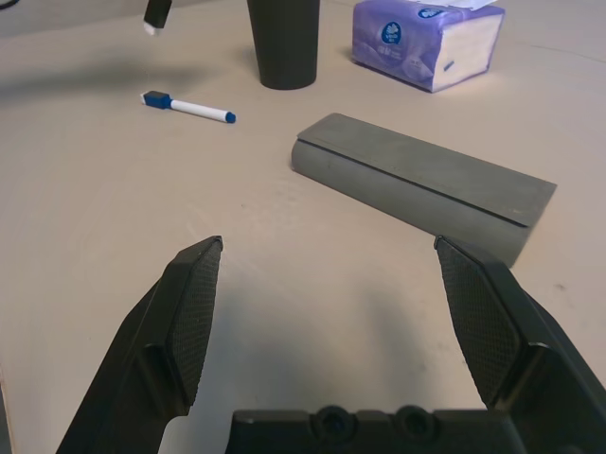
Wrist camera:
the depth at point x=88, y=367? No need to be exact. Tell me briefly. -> It's about 7in away.
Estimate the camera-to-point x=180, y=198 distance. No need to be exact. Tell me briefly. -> Close to 10in.
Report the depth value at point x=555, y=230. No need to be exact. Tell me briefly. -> Around 9in.
